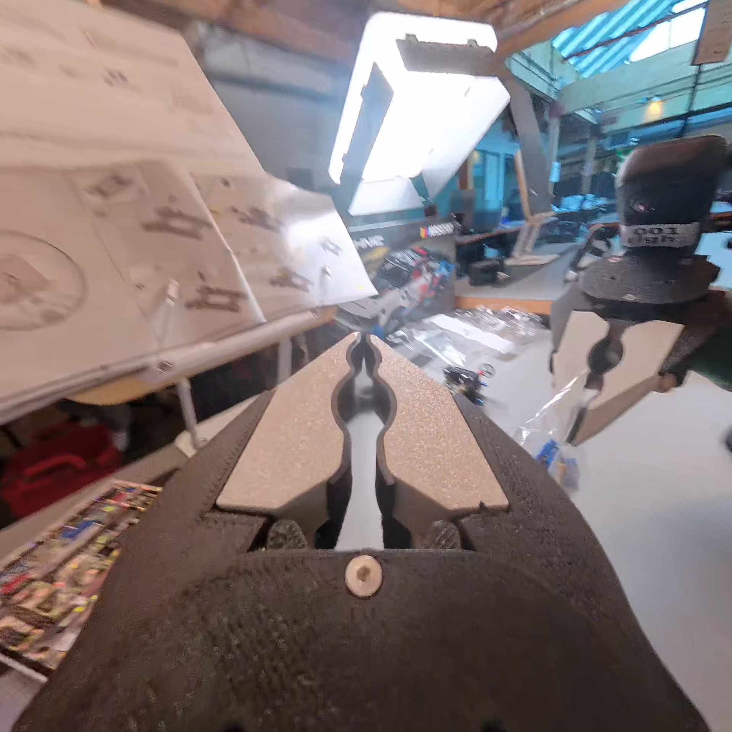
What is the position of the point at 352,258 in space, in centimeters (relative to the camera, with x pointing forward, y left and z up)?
(53.2, 2.3, 18.6)

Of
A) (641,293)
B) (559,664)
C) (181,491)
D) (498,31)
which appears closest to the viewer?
(559,664)

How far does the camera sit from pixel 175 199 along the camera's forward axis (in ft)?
1.059

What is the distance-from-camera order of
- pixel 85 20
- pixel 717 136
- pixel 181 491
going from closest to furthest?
pixel 181 491
pixel 717 136
pixel 85 20

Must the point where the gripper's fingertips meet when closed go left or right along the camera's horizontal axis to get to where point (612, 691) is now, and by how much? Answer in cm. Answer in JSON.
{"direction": "right", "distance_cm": 3.2}

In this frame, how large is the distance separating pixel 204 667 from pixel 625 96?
22.923ft

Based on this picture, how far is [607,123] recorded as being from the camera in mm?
4632

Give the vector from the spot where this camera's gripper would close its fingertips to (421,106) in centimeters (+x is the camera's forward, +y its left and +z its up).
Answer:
(31.0, -8.4, 37.7)

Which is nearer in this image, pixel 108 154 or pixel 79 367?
pixel 79 367

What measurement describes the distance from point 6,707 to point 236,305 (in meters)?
0.337

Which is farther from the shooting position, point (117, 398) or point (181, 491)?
point (117, 398)

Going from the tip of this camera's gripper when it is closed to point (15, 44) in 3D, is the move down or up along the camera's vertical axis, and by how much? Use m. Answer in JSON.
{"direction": "up", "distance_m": 0.299}

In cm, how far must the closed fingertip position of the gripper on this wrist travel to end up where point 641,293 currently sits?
20.7

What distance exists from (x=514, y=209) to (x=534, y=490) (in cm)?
560.7

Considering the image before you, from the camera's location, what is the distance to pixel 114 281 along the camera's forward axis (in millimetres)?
283

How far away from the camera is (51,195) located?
0.272m

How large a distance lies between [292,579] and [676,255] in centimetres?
31.1

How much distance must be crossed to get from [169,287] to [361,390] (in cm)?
29.2

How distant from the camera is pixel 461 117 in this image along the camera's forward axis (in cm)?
53.4

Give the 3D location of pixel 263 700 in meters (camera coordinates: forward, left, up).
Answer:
(0.038, 0.013, -0.042)

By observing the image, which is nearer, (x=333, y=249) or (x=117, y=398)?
(x=117, y=398)

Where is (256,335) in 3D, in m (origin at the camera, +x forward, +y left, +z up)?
(0.348, 0.124, 0.035)

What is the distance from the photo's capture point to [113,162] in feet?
1.029

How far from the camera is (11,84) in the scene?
0.930 feet

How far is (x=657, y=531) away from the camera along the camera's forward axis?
25.4 cm

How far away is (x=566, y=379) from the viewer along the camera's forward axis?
8.44 inches

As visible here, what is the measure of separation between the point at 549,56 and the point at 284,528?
7431 mm
